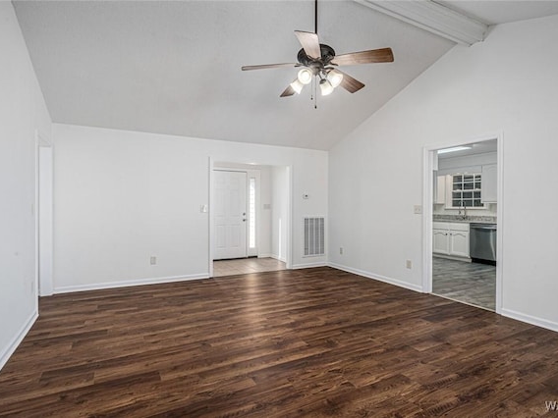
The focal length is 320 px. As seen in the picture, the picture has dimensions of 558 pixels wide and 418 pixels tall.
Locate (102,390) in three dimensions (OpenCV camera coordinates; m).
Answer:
(-1.15, 1.18, 2.08)

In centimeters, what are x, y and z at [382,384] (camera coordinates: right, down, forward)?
(70, 119, 217)

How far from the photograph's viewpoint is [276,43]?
3512mm

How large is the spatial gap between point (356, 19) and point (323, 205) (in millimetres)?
3570

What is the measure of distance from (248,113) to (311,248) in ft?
9.54

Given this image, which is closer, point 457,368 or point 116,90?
point 457,368

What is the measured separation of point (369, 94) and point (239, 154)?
2301 mm

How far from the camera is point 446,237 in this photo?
725cm

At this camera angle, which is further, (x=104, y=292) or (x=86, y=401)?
(x=104, y=292)

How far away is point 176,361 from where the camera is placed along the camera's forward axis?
8.12 ft

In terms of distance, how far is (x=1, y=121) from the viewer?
8.01 feet

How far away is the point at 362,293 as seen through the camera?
173 inches

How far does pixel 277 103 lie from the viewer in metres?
4.58

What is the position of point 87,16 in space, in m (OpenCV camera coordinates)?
(-1.73, -1.75, 2.89)

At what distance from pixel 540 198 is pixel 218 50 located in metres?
3.69

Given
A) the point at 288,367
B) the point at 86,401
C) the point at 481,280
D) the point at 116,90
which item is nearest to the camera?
the point at 86,401

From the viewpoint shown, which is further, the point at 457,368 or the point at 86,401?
the point at 457,368

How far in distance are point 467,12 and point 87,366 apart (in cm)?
478

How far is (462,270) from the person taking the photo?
601 centimetres

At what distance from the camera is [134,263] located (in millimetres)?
4784

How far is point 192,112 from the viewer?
14.8 ft

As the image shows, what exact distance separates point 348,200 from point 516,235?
275cm

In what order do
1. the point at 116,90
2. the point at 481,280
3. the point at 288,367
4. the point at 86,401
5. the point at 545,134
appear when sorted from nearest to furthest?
the point at 86,401
the point at 288,367
the point at 545,134
the point at 116,90
the point at 481,280
